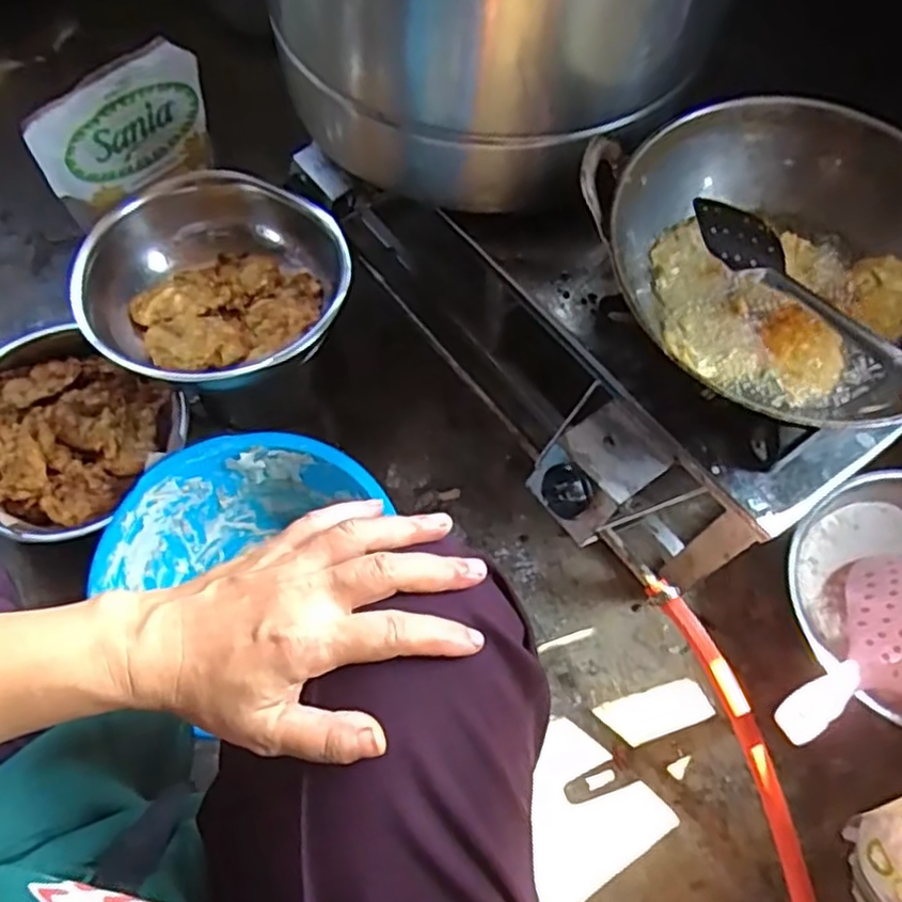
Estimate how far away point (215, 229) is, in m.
0.699
